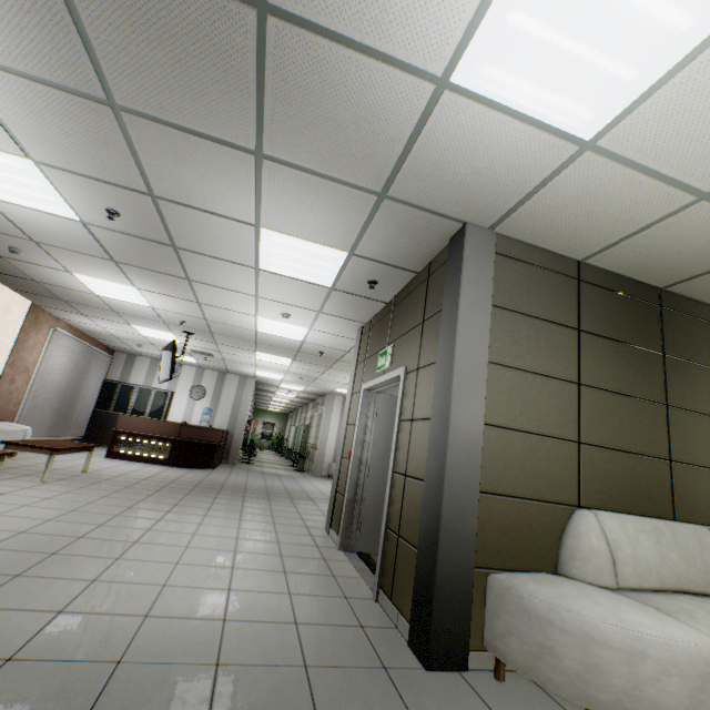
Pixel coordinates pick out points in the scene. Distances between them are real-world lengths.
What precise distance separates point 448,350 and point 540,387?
33.5 inches

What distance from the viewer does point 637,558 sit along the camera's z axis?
257 centimetres

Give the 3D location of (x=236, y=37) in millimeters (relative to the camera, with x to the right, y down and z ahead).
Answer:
(-638, -1715, 1916)

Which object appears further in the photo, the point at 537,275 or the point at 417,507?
the point at 537,275

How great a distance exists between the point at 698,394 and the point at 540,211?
2.47 m

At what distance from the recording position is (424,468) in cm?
290

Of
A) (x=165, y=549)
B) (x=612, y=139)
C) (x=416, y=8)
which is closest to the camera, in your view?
(x=416, y=8)

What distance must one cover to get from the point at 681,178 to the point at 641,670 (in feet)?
9.53

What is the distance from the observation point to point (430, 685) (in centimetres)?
211

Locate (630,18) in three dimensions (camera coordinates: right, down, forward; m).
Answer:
(1.23, -1.50, 1.58)

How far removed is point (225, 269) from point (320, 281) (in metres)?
1.29

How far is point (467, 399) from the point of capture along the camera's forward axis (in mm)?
2715

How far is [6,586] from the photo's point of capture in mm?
2422

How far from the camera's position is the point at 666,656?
1.84 meters

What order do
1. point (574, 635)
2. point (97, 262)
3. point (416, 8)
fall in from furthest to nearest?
point (97, 262), point (574, 635), point (416, 8)

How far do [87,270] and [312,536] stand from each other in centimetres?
534

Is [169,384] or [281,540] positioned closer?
[281,540]

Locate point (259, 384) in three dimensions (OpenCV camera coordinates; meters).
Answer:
(-4.18, 1.28, 15.47)

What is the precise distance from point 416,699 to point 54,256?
22.0 ft

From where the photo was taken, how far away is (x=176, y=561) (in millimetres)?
3314

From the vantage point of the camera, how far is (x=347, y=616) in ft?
9.18

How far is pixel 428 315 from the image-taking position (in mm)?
3488
